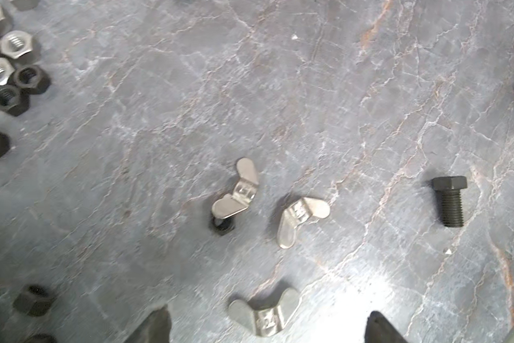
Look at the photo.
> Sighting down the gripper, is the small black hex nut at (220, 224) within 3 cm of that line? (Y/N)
N
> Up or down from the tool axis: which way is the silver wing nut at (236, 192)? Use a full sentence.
In the end effector's frame, pointing straight at the silver wing nut at (236, 192) requires the gripper to move down.
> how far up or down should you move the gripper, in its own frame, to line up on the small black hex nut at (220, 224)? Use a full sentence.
The up/down move of the end effector in its own frame that lines it up with the small black hex nut at (220, 224) is 4.6 cm down.
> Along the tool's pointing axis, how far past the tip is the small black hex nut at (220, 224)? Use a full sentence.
Moving straight along its axis, the tool tip reaches the level of the small black hex nut at (220, 224) after 11.2 cm.
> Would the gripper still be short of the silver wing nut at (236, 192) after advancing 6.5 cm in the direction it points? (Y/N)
Y
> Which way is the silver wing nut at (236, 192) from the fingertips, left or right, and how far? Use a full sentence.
The side offset from the fingertips to the silver wing nut at (236, 192) works out to 2.2 cm to the left.
